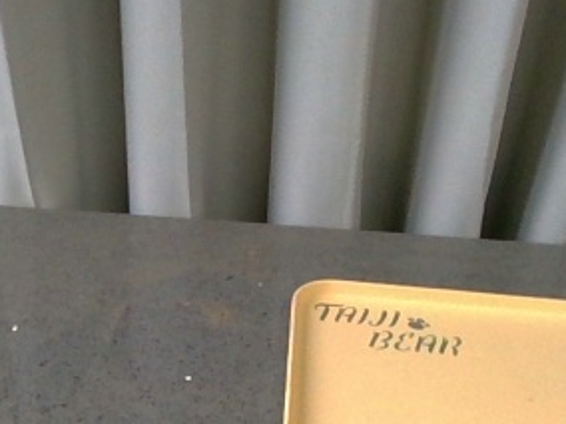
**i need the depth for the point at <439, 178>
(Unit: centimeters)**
Somewhere near 72.6 centimeters.

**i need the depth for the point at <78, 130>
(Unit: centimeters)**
Somewhere near 71.8 centimeters.

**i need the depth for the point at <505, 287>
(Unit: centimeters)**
Somewhere near 67.1 centimeters.

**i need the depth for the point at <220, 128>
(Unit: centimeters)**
Somewhere near 73.0 centimeters.

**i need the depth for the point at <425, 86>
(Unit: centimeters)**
Somewhere near 71.4 centimeters.

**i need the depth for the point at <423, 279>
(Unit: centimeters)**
Somewhere near 67.3 centimeters.

